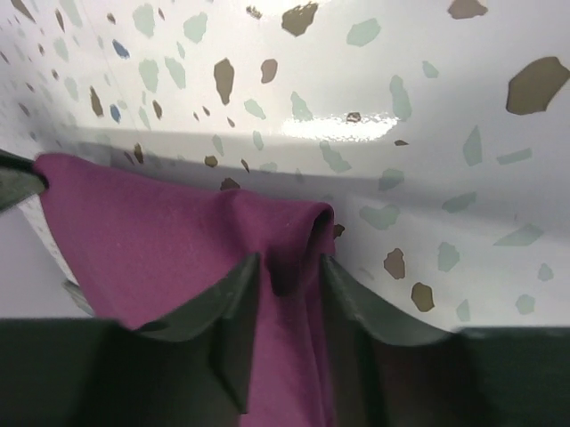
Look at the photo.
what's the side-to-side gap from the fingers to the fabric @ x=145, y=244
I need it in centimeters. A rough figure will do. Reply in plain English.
The left/right gap between the gripper fingers and the fabric @ x=145, y=244 measures 8 centimeters left.
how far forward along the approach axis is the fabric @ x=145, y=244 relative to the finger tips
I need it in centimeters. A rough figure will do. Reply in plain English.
The forward distance from the fingertips along the approach axis to the fabric @ x=145, y=244 is 3 centimeters.
